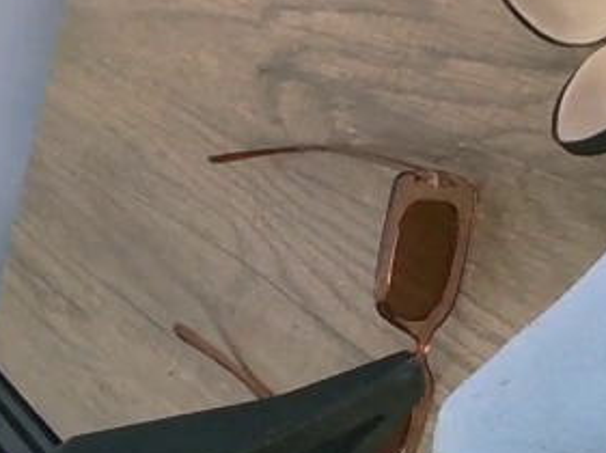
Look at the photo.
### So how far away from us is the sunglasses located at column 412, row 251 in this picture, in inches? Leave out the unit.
13.1

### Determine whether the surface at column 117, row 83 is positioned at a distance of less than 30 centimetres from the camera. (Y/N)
N

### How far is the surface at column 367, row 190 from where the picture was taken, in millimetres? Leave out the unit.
391

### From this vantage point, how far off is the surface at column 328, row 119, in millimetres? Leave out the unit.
408

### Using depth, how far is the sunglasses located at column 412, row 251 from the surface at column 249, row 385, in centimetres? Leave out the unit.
15.0

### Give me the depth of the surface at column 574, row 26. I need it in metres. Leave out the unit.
0.300

